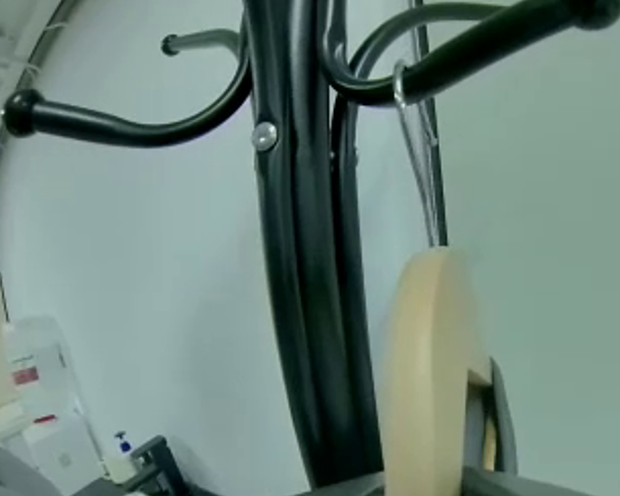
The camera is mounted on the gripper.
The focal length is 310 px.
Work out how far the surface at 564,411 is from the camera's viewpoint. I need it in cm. 34.6 centimeters
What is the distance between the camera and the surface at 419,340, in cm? 7.7 centimeters
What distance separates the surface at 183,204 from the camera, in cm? 66.9 centimeters
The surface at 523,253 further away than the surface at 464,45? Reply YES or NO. YES
